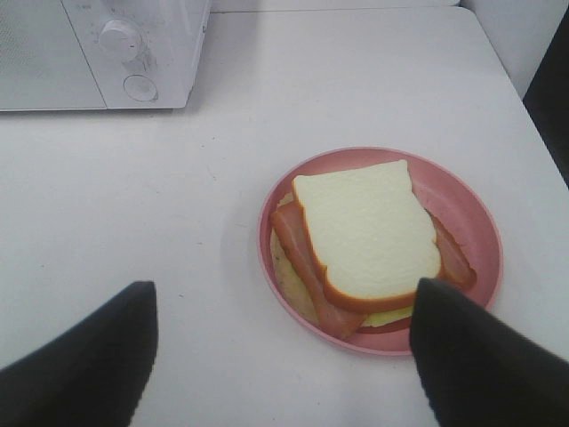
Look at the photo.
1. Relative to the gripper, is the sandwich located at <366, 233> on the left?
no
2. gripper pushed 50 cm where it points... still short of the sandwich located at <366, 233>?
no
